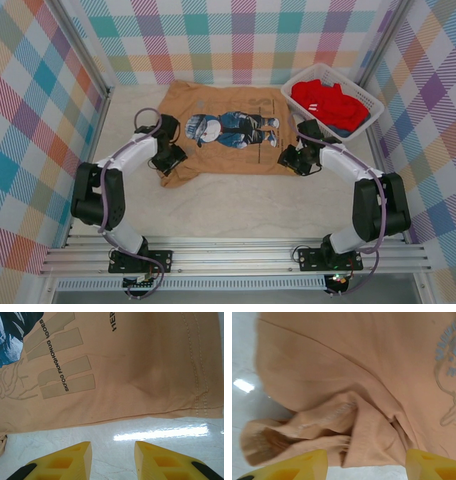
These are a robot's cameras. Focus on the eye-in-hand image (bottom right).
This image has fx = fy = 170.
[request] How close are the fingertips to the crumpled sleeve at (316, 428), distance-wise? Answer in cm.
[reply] Roughly 5 cm.
